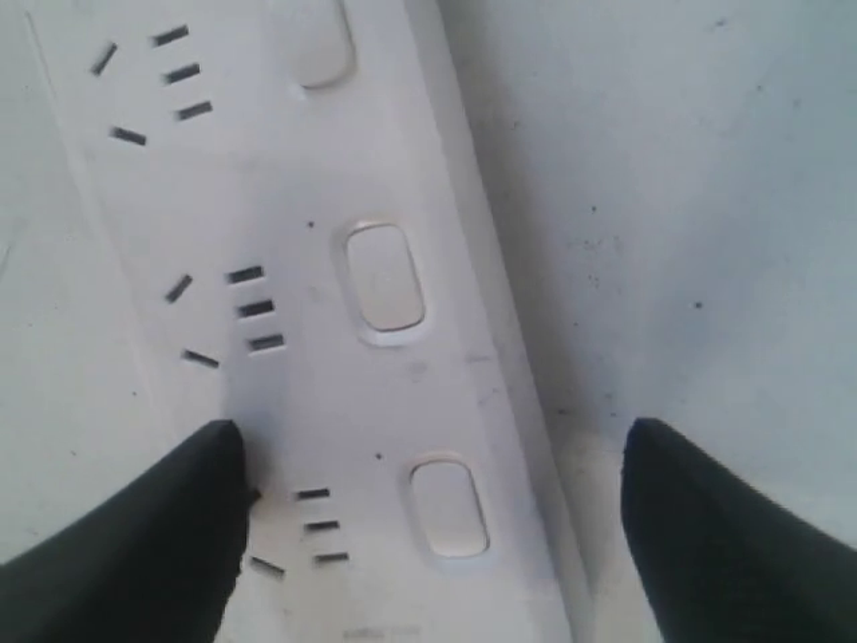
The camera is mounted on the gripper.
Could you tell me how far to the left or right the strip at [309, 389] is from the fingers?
For the strip at [309, 389]: 0.9 inches left.
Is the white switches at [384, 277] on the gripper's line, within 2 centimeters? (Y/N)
N
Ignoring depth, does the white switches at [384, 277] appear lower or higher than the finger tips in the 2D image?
In the 2D image, the white switches at [384, 277] appears higher than the finger tips.
